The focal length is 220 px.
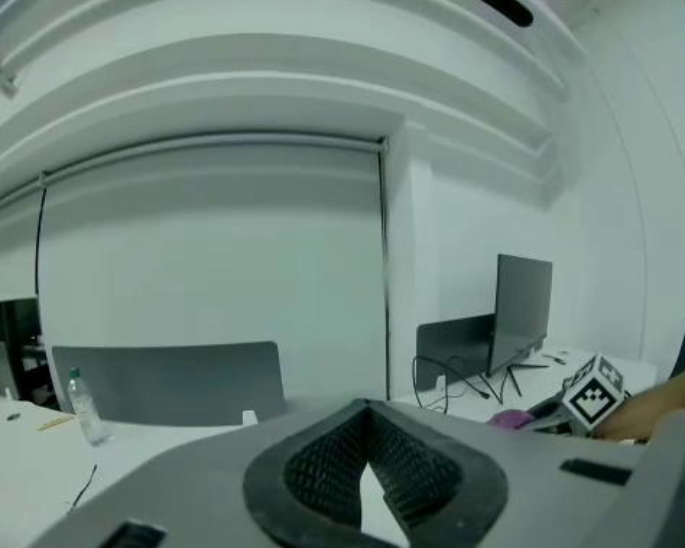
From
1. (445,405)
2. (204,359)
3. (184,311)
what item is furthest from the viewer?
(184,311)

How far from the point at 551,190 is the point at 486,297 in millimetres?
874

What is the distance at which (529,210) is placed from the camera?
36.01 inches

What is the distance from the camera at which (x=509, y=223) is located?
0.865 metres

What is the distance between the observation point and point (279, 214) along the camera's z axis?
0.824m

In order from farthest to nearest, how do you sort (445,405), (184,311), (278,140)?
(278,140) → (184,311) → (445,405)

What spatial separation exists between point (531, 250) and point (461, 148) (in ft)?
2.104

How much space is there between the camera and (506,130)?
2.926 ft

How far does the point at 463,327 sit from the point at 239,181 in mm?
998

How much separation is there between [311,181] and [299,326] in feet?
1.888

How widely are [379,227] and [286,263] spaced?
411 mm

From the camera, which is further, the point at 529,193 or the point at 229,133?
the point at 529,193

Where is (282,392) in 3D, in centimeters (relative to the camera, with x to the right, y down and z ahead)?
(-17.2, 32.4, 54.7)

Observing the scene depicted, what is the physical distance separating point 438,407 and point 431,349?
0.188m

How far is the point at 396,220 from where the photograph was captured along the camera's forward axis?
84.5 cm

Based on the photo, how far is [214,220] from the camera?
0.770m

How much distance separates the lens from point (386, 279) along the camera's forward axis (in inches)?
35.99

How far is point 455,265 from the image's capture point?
772 mm

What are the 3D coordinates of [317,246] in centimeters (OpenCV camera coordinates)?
(-9.9, -10.8, 85.3)

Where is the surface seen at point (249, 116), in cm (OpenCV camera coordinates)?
(-35.9, -59.6, 71.6)

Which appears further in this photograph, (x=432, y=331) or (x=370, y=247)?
(x=370, y=247)

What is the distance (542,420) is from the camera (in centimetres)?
21.2

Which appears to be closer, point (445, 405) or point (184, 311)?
point (445, 405)
